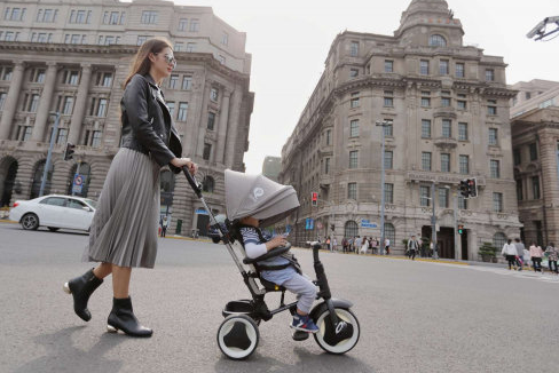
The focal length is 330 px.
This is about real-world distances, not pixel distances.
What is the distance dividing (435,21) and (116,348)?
1984 inches

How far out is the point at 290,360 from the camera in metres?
2.30

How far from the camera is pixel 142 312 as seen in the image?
10.3 ft

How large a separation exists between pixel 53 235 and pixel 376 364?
43.0ft

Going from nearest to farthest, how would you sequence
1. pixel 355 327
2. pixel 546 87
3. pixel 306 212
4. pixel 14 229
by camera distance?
pixel 355 327 < pixel 14 229 < pixel 306 212 < pixel 546 87

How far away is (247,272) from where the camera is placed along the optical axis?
2.44m

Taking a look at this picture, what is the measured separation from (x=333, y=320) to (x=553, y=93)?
68.5m

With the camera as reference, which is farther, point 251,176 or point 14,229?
point 14,229

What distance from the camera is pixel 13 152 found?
35460mm

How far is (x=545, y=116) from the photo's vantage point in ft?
134

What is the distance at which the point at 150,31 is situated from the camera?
39.4 m

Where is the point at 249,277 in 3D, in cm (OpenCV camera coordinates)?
(-22, 66, 241)

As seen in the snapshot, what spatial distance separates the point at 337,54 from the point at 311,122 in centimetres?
1418

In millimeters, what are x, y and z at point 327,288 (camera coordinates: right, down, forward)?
(338, 737, 2421)

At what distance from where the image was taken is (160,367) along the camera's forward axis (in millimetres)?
1930

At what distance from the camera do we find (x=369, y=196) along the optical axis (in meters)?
36.6

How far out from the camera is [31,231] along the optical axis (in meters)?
12.5

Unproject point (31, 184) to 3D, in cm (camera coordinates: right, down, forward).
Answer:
(-2726, -18, 3492)

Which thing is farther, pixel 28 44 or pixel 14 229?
pixel 28 44

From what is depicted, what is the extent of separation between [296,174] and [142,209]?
64777 millimetres

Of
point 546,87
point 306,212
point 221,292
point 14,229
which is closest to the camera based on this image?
point 221,292

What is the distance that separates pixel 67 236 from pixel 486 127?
140ft

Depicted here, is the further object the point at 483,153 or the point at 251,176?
the point at 483,153
